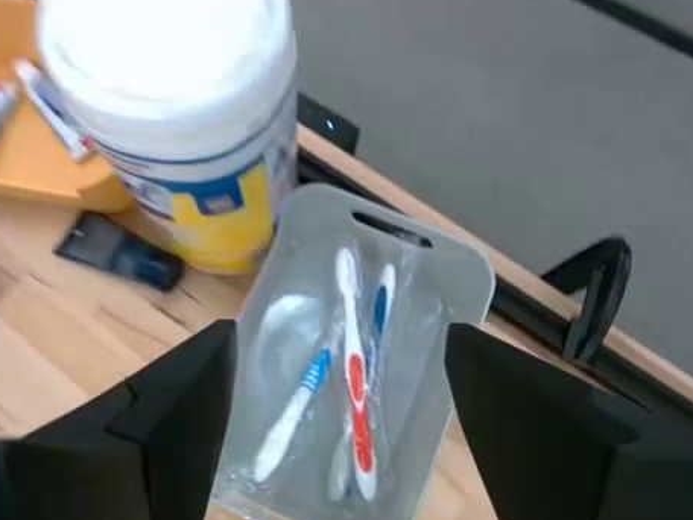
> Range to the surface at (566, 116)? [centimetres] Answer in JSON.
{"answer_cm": 148.4}
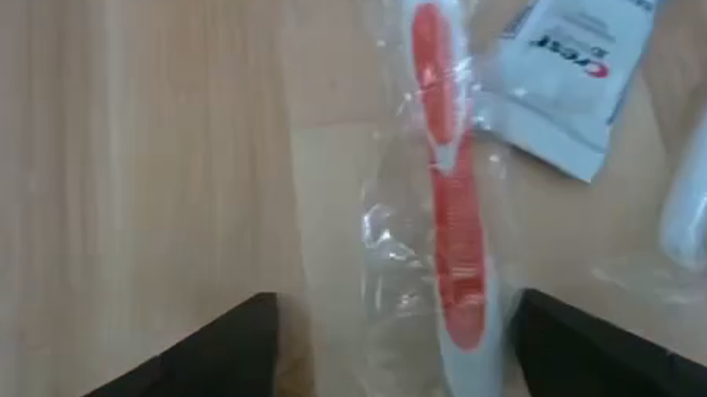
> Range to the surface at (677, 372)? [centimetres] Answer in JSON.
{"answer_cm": 6.7}
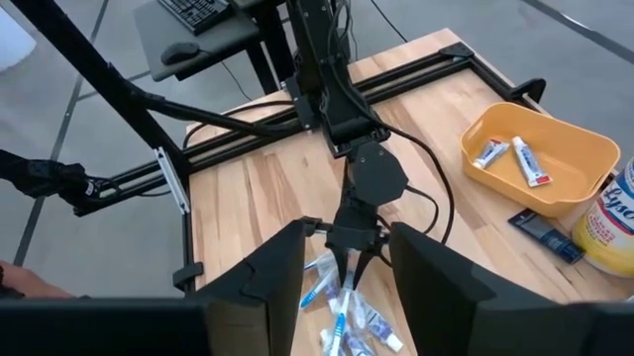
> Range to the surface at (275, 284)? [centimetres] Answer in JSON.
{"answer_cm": 6.5}
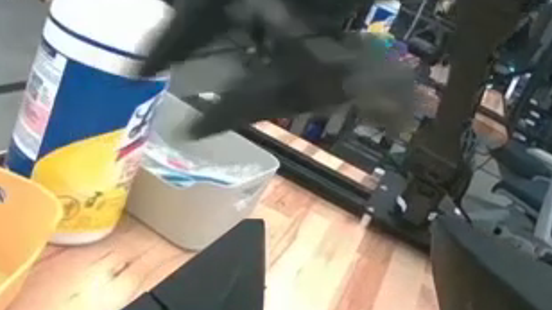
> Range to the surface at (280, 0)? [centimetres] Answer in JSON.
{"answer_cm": 29.5}
